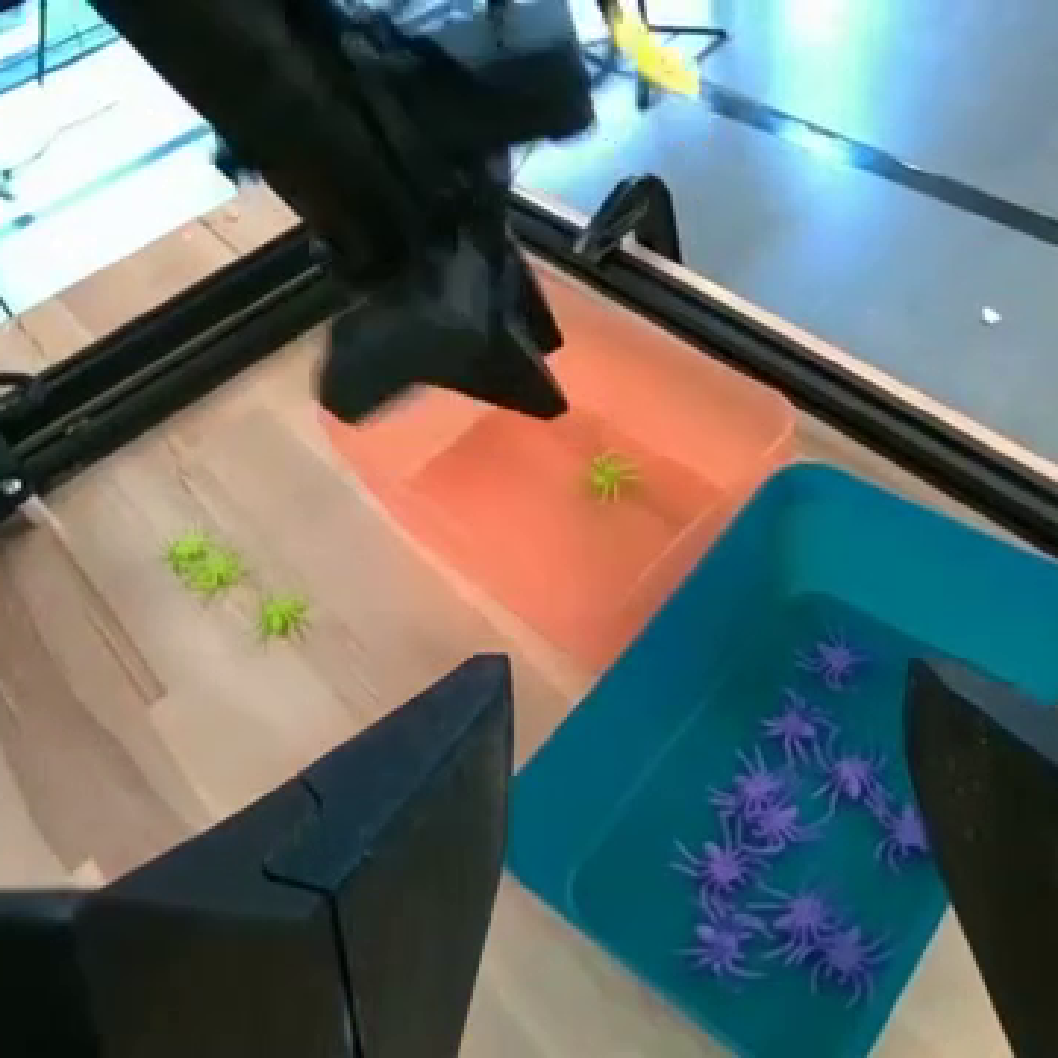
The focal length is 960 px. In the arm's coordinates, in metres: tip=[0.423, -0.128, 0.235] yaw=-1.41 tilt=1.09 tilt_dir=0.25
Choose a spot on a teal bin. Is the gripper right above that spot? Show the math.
Teal bin: pixel (833, 562)
Going straight down, the gripper lands: below the image
Offset right in the image ~ 0.034 m
Offset up in the image ~ 0.187 m
Image right, in the arm's axes = (cos(yaw), sin(yaw)) = (cos(-1.41), sin(-1.41)) = (0.160, -0.987)
Image up, in the arm's axes = (-sin(yaw), cos(yaw)) = (0.987, 0.160)
Move = offset right * image right + offset up * image up = 0.034 * (0.160, -0.987) + 0.187 * (0.987, 0.160) = (0.190, -0.004) m
Goal = tip + move = (0.423, -0.128) + (0.190, -0.004) = (0.613, -0.132) m
Length of the move = sqrt(0.190**2 + (-0.004)**2) = 0.190 m
Lined up (within 0.02 m)? 0.190 >= 0.02, so no
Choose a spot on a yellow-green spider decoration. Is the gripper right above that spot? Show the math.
Yellow-green spider decoration: pixel (609, 471)
Going straight down, the gripper lands: below the image
Offset right in the image ~ -0.061 m
Offset up in the image ~ 0.266 m
Image right, in the arm's axes = (cos(yaw), sin(yaw)) = (cos(-1.41), sin(-1.41)) = (0.160, -0.987)
Image up, in the arm's axes = (-sin(yaw), cos(yaw)) = (0.987, 0.160)
Move = offset right * image right + offset up * image up = -0.061 * (0.160, -0.987) + 0.266 * (0.987, 0.160) = (0.253, 0.103) m
Goal = tip + move = (0.423, -0.128) + (0.253, 0.103) = (0.676, -0.025) m
Length of the move = sqrt(0.253**2 + 0.103**2) = 0.273 m
Lined up (within 0.02 m)? 0.273 >= 0.02, so no
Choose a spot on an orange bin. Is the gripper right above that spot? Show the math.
Orange bin: pixel (474, 471)
Going straight down, the gripper lands: below the image
Offset right in the image ~ -0.129 m
Offset up in the image ~ 0.277 m
Image right, in the arm's axes = (cos(yaw), sin(yaw)) = (cos(-1.41), sin(-1.41)) = (0.160, -0.987)
Image up, in the arm's axes = (-sin(yaw), cos(yaw)) = (0.987, 0.160)
Move = offset right * image right + offset up * image up = -0.129 * (0.160, -0.987) + 0.277 * (0.987, 0.160) = (0.253, 0.172) m
Goal = tip + move = (0.423, -0.128) + (0.253, 0.172) = (0.676, 0.044) m
Length of the move = sqrt(0.253**2 + 0.172**2) = 0.306 m
Lined up (within 0.02 m)? 0.306 >= 0.02, so no
